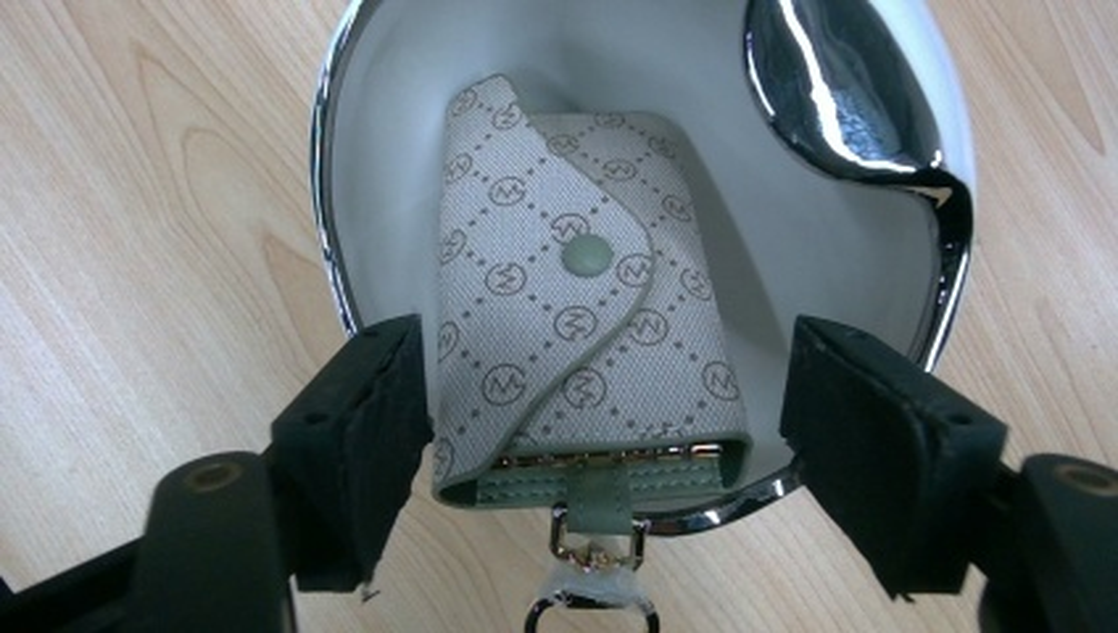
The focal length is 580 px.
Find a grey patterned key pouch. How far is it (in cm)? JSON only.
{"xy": [591, 415], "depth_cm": 10.9}
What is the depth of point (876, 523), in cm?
7.3
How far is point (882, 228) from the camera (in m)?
0.11
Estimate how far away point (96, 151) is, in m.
0.18
